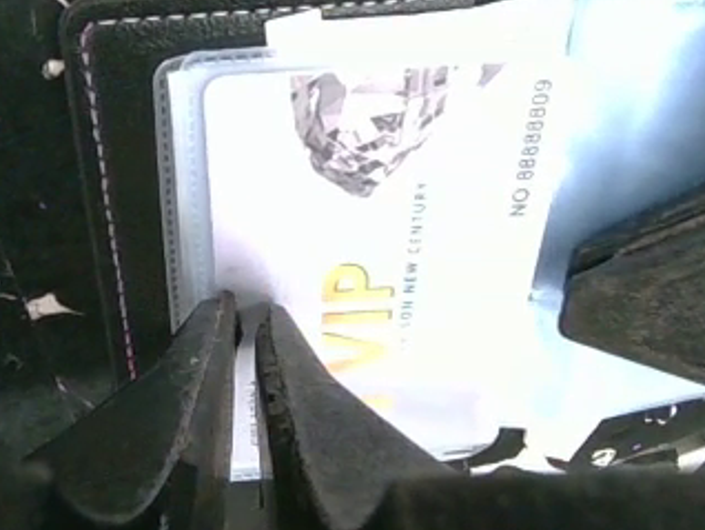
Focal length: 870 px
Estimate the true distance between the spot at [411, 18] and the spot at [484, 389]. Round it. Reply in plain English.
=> The real-world distance between the spot at [411, 18] and the spot at [484, 389] is approximately 3 inches.
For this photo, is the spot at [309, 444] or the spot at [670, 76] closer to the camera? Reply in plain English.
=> In this photo, of the spot at [309, 444] and the spot at [670, 76], the one closer to the camera is the spot at [309, 444].
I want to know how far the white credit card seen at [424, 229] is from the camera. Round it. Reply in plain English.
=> The camera sees the white credit card seen at [424, 229] at a depth of 6 inches.
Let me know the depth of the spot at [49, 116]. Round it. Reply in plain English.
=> The camera sees the spot at [49, 116] at a depth of 5 inches.
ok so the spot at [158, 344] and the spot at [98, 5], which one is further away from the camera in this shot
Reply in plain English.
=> Looking at the spot at [158, 344] and the spot at [98, 5], the one further back is the spot at [158, 344].
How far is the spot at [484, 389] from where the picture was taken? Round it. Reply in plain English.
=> In this image, the depth of the spot at [484, 389] is roughly 7 inches.
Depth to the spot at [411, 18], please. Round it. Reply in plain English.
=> Measured from the camera, the spot at [411, 18] is 5 inches away.
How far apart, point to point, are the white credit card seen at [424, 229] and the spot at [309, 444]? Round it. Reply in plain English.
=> The estimated distance from the spot at [309, 444] to the white credit card seen at [424, 229] is 3 inches.
